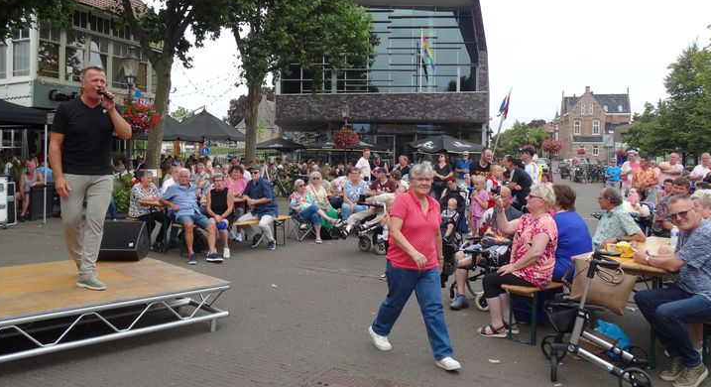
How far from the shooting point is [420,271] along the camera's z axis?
15.1 ft

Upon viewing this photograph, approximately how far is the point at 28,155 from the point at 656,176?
76.1ft

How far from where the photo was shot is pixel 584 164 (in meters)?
46.8

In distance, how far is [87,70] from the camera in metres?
4.79

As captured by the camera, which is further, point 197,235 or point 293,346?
point 197,235

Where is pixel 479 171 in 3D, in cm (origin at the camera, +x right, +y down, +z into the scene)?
(283, -51, 1251)

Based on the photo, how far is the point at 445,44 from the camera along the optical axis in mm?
33128

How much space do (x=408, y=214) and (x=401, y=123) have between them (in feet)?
98.6

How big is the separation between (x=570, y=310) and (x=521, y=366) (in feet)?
2.16

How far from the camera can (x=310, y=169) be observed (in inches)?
853

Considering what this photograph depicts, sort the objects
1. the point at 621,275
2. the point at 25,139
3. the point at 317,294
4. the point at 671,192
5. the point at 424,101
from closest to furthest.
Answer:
the point at 621,275 < the point at 317,294 < the point at 671,192 < the point at 25,139 < the point at 424,101

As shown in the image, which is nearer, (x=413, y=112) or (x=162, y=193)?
(x=162, y=193)

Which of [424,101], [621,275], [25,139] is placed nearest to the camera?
[621,275]

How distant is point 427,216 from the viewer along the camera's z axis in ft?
15.2

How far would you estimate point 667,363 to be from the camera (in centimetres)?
479

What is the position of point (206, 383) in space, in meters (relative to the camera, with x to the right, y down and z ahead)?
(-1.11, 1.42, 4.16)

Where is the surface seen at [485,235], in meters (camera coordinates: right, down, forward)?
(1.70, 0.55, 7.16)

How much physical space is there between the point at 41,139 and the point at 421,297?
75.5ft

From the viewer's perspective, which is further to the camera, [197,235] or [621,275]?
[197,235]

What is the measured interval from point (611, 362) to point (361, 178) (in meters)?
8.48

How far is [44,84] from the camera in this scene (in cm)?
2193

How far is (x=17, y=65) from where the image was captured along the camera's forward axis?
72.6 ft

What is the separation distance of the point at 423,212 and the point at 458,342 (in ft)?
4.67
